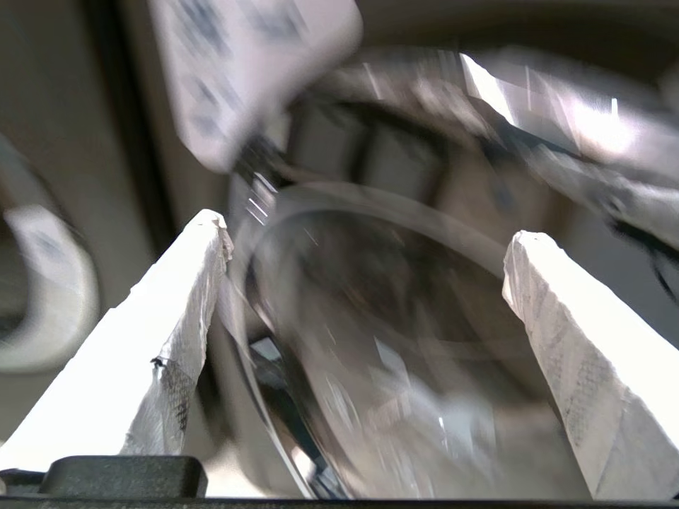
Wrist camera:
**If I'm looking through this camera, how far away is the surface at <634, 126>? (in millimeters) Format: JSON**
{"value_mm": 318}

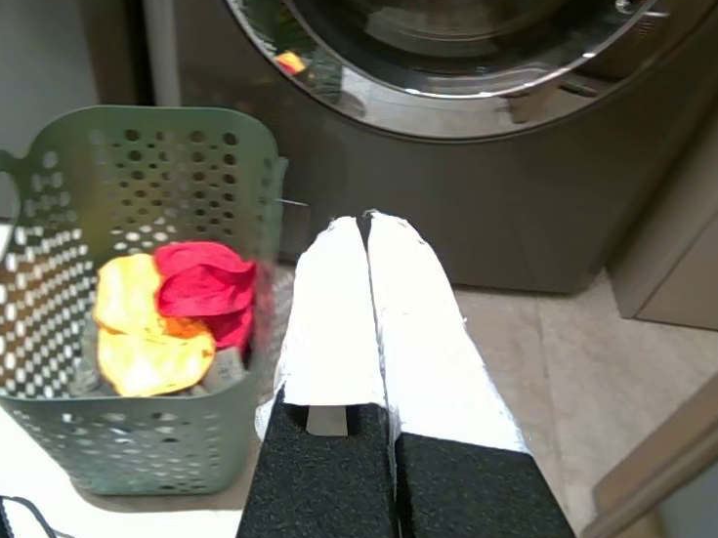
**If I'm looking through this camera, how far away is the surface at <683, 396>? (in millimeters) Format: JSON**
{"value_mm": 927}

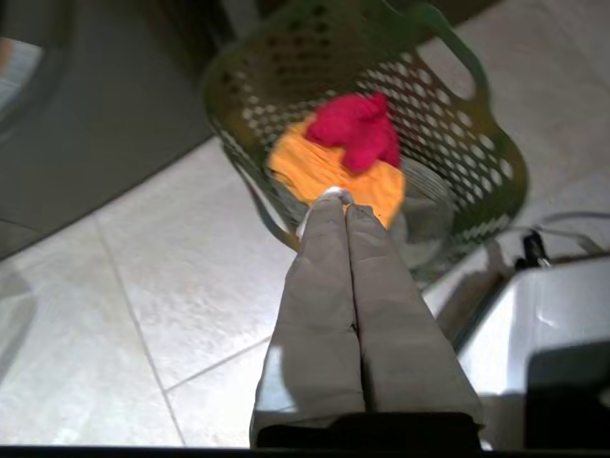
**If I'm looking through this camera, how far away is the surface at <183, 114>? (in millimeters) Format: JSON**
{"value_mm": 700}

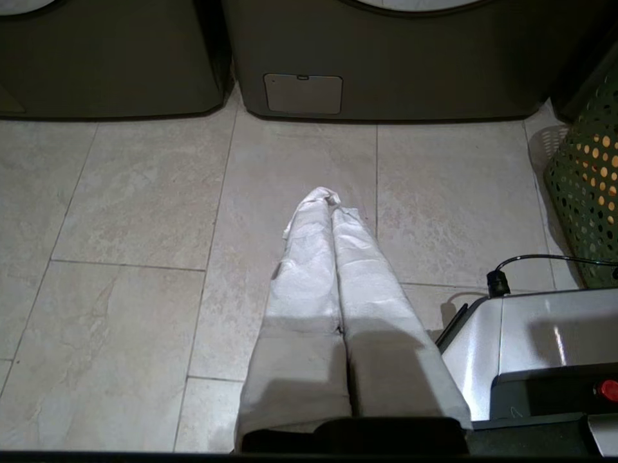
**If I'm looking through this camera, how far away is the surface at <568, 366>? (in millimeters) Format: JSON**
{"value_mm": 497}

